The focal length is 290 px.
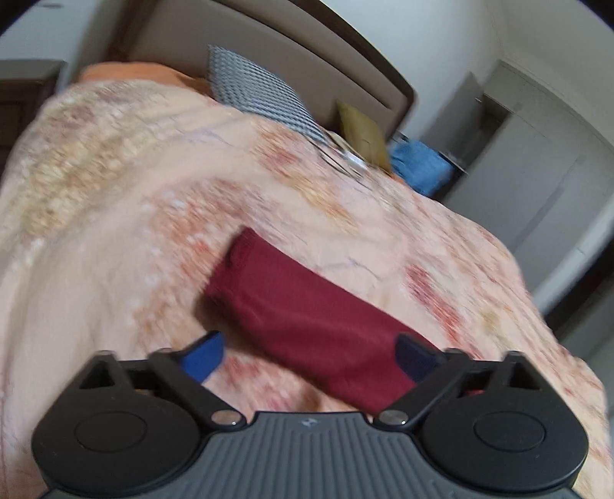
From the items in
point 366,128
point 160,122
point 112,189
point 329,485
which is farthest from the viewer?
point 366,128

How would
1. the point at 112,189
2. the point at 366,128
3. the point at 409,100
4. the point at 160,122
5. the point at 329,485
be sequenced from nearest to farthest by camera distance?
the point at 329,485, the point at 112,189, the point at 160,122, the point at 366,128, the point at 409,100

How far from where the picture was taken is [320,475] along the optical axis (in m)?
0.044

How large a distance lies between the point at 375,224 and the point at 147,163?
364 mm

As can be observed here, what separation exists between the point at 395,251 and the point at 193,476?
0.446 m

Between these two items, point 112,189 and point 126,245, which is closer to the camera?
point 126,245

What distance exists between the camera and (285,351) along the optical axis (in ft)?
0.549

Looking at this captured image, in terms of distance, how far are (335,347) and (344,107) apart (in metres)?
1.431

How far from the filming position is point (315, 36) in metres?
1.006

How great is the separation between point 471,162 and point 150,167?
3.440m

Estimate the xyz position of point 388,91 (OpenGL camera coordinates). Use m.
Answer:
(0.478, 1.097, -1.506)

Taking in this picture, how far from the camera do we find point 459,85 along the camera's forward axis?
2.086 m

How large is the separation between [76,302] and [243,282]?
0.349ft

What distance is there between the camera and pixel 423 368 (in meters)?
0.110

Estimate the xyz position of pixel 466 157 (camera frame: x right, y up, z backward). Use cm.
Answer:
(187.0, 131.7, -292.7)

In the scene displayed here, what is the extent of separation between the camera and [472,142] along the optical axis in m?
2.926

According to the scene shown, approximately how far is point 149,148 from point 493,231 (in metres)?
2.864

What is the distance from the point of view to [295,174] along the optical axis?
398 millimetres

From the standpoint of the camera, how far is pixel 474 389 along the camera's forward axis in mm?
83

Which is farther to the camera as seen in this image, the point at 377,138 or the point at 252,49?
the point at 377,138

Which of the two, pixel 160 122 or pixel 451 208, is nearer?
pixel 160 122

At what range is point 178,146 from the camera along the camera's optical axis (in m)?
0.259

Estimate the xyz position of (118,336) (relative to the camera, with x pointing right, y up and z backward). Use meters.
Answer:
(-0.100, -0.036, -0.120)
